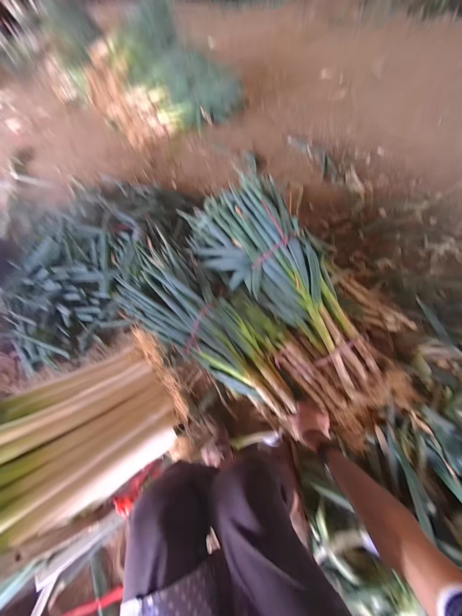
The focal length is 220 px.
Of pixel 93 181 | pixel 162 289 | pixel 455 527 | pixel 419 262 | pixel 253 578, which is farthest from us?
pixel 93 181

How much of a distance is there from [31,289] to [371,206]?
1.883 metres

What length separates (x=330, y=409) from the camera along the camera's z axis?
0.670 m

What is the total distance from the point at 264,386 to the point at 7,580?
650 millimetres

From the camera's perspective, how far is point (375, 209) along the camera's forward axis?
1244 millimetres

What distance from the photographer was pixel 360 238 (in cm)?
115.9

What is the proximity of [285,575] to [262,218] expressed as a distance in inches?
33.48

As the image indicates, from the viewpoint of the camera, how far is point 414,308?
0.816m

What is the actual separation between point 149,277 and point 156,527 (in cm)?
80.1

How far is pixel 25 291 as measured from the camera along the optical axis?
3.341ft

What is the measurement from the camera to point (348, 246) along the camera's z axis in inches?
42.93

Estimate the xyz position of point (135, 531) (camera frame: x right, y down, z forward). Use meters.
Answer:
(-0.119, 0.277, 0.268)

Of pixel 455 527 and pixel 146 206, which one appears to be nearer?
pixel 455 527

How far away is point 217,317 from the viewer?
0.781 m

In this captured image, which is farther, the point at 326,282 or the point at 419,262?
the point at 419,262

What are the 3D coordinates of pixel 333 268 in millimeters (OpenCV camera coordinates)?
(433, -167, 910)

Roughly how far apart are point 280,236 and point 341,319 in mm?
355

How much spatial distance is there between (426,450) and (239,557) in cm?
64.4

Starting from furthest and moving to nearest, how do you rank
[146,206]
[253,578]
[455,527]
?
1. [146,206]
2. [455,527]
3. [253,578]

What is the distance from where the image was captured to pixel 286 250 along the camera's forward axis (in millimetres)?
757

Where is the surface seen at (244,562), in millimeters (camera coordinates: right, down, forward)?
(16, 303, 257)

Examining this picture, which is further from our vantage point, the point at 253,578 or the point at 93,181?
the point at 93,181

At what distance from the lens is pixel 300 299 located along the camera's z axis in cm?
71.6
